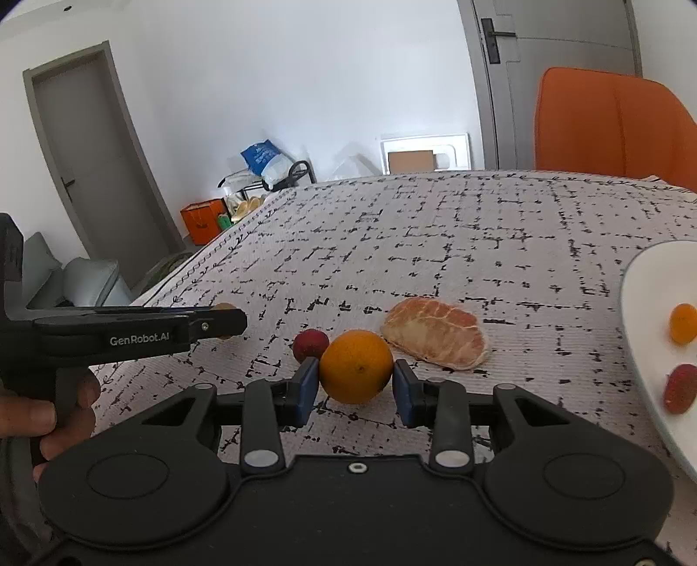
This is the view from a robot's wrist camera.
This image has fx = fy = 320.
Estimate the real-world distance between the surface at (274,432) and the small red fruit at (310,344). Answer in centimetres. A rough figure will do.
13cm
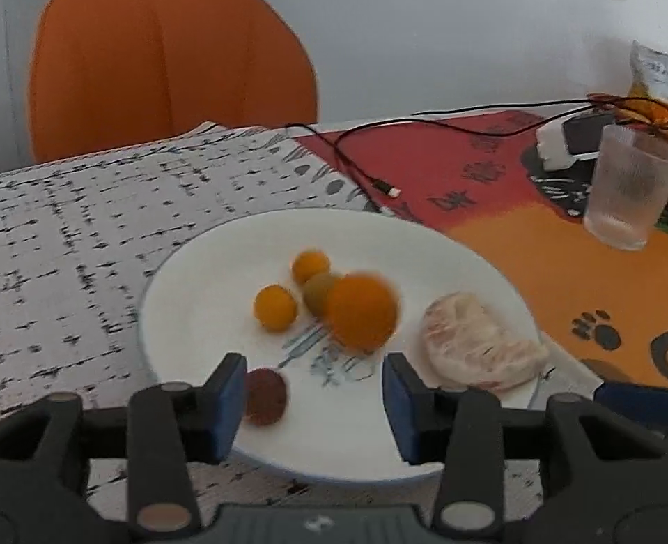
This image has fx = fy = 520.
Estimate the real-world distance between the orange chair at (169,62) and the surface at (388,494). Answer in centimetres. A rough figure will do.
73cm
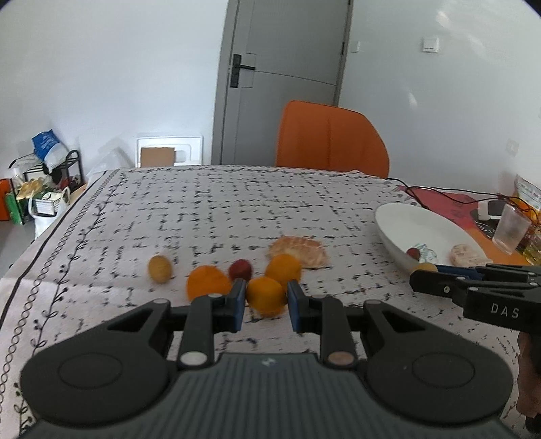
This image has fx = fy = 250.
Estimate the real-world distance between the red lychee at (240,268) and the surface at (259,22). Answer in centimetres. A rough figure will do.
172cm
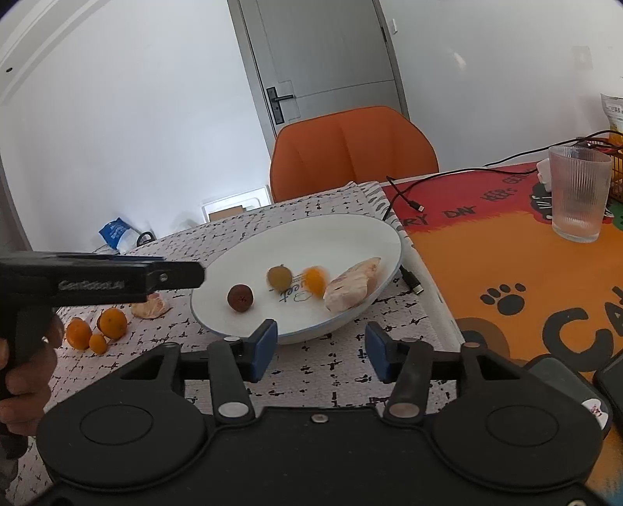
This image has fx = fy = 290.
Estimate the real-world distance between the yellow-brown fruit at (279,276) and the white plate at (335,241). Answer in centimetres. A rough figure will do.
8cm
